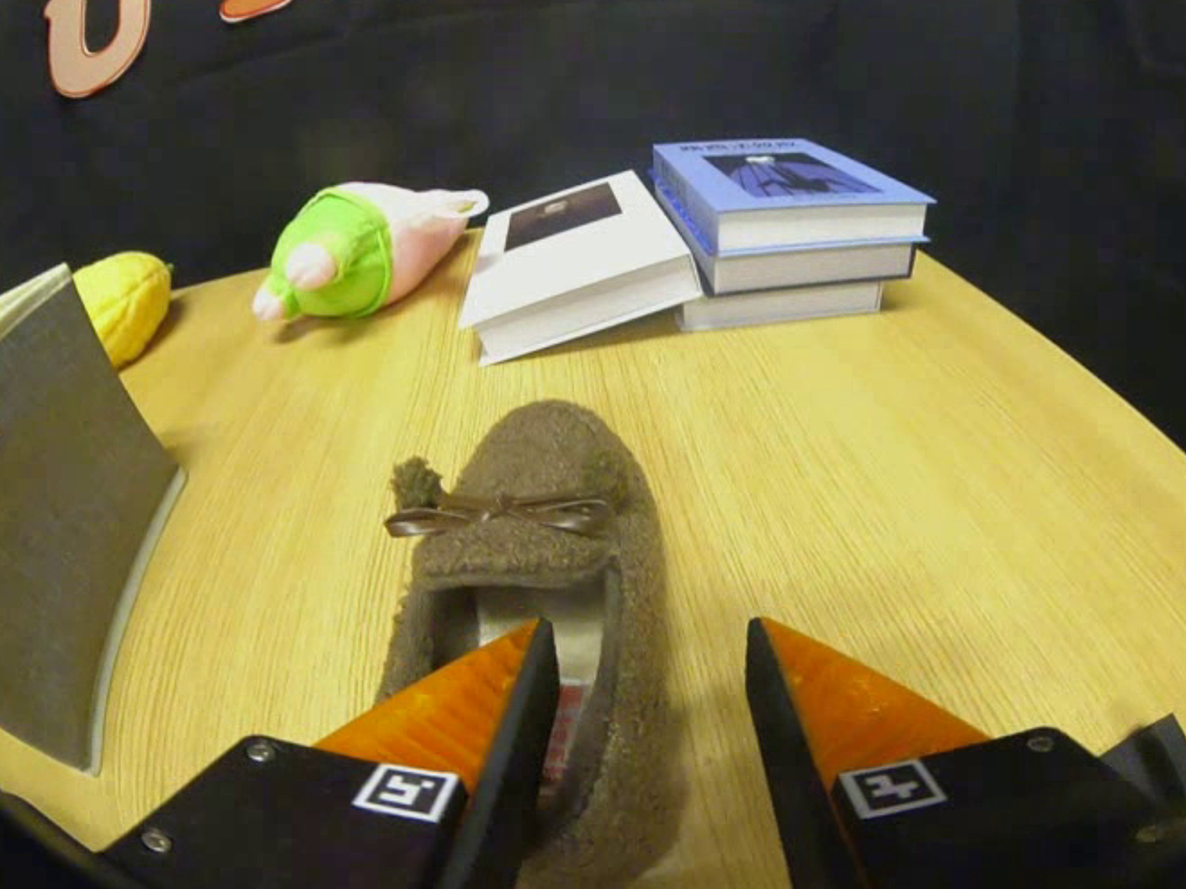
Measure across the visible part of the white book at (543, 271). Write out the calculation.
Physical size: about 16.2 cm
Endpoints: (464, 297), (675, 230)
Apparent size = sqrt((675 - 464)^2 + (297 - 230)^2) = 221 px
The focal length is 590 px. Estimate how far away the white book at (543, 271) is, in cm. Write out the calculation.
Depth = focal length * physical size / apparent size = 590 * 16.2 / 221 = 43.2 cm
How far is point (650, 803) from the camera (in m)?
0.149
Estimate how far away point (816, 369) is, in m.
0.373
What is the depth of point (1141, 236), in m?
0.578
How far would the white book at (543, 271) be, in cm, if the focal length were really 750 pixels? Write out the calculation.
Depth = focal length * physical size / apparent size = 750 * 16.2 / 221 = 55.0 cm
